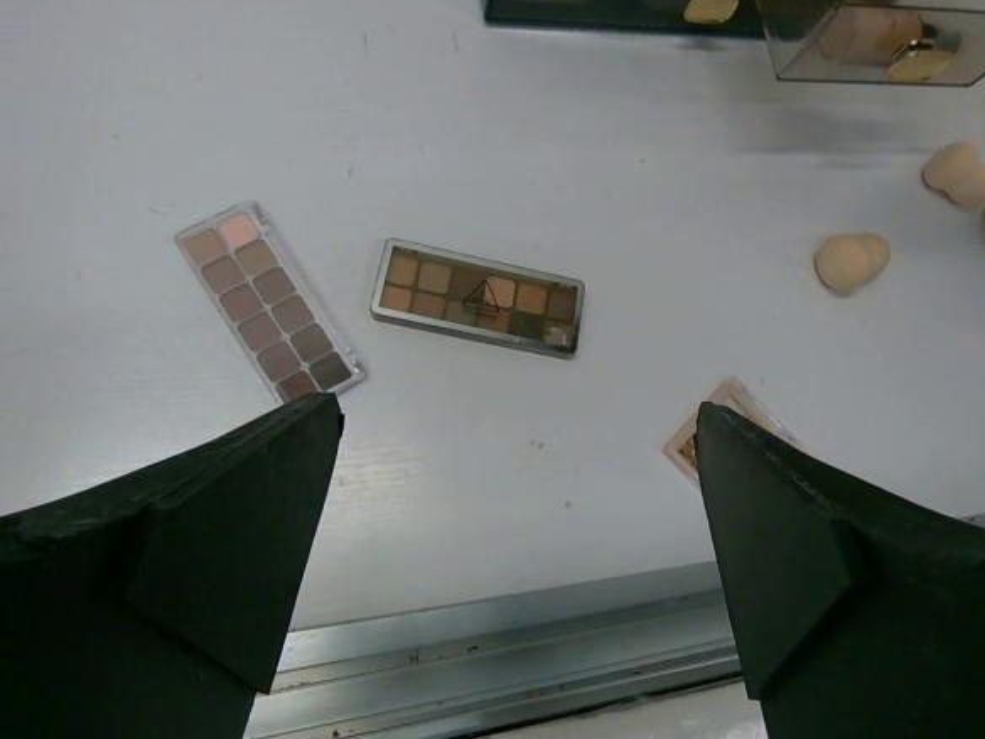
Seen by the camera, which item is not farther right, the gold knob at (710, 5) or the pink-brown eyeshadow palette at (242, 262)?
The pink-brown eyeshadow palette.
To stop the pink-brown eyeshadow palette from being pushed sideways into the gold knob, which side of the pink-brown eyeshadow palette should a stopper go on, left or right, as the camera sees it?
Right.
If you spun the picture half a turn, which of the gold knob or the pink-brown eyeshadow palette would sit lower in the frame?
The gold knob.
